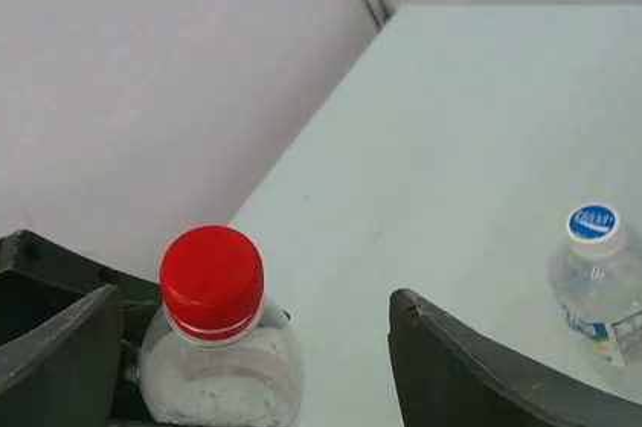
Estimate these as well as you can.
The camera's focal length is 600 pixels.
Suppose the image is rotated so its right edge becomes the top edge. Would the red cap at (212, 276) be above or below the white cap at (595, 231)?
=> below
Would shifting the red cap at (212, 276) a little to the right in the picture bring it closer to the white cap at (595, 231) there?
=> yes
